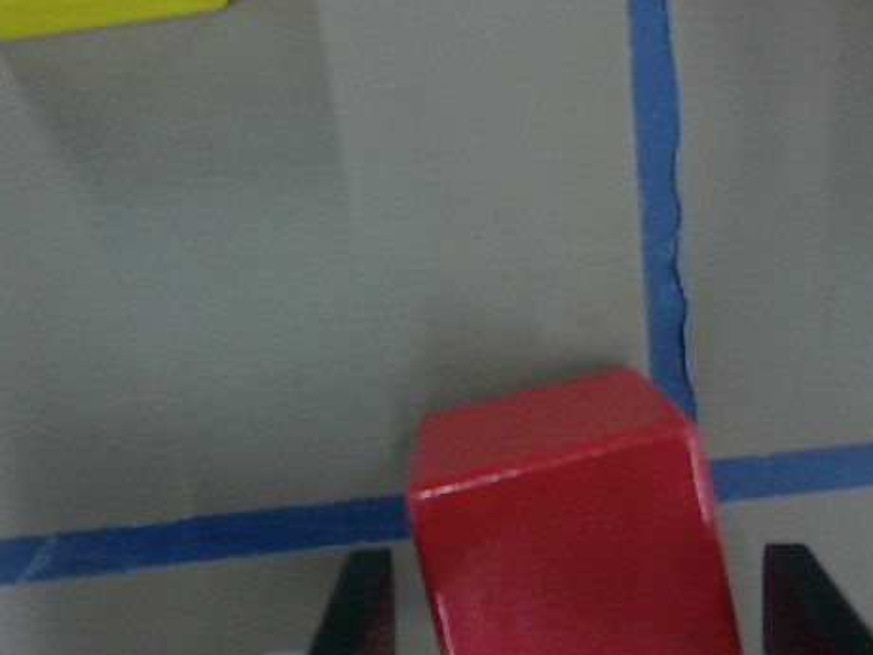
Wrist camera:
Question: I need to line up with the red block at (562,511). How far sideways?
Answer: 0.3 cm left to line up with the red block at (562,511).

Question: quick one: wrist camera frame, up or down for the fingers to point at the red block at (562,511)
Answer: Go up to aim at the red block at (562,511).

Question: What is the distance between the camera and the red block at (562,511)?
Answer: 14.8 cm, roughly.

